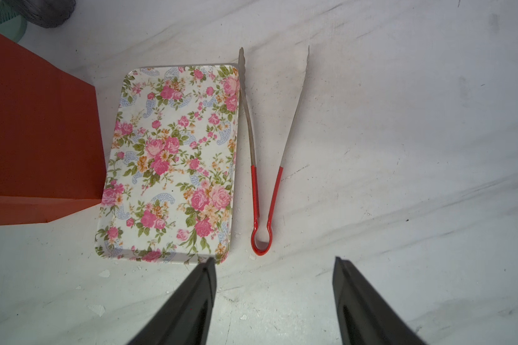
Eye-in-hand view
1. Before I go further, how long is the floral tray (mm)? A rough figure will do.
300 mm
